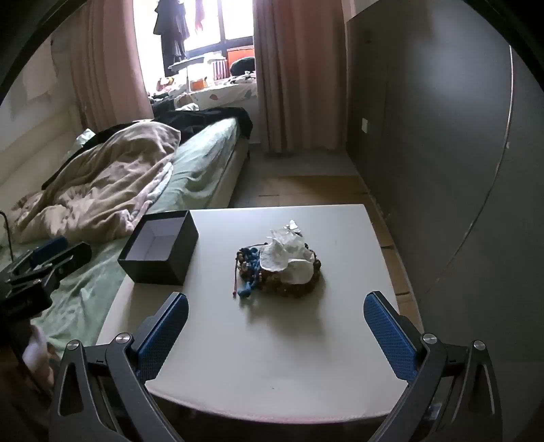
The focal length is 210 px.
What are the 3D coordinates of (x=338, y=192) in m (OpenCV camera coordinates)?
(0.388, -0.249, 1.215)

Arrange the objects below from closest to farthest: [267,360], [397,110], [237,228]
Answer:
[267,360] < [237,228] < [397,110]

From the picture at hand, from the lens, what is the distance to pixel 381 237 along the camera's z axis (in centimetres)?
91.5

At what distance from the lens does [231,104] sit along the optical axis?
1454 mm

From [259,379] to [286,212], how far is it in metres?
0.294

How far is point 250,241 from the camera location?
35.3 centimetres

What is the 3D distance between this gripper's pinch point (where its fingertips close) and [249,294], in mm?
145

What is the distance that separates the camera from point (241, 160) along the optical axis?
4.340ft

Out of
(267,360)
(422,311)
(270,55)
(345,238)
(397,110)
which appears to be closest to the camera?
(267,360)

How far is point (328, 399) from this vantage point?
166mm

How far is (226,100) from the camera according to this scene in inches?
56.41

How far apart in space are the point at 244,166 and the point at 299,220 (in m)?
1.329

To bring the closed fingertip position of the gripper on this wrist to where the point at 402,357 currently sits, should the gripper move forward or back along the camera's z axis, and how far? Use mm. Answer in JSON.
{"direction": "back", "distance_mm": 68}

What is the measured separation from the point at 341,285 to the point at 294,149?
1560mm

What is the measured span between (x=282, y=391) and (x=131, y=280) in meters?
0.301

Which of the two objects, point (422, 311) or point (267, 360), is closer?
point (267, 360)

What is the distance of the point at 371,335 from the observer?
21.3 cm

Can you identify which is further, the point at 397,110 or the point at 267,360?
the point at 397,110

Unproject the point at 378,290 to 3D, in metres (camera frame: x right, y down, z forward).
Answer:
(0.142, 0.077, 0.256)

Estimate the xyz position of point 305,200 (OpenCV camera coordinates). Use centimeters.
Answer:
(17.8, -19.3, 118.5)

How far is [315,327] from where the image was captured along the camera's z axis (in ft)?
0.766

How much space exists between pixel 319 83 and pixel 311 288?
1537 millimetres

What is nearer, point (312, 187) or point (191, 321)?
point (191, 321)

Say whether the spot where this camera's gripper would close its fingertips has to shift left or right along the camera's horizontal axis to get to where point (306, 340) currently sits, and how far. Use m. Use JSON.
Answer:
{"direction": "right", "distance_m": 0.037}

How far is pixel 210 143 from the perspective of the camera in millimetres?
814

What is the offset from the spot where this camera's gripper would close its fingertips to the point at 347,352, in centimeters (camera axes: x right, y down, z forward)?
(8.3, 10.0, 7.5)

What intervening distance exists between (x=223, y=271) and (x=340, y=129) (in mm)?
1599
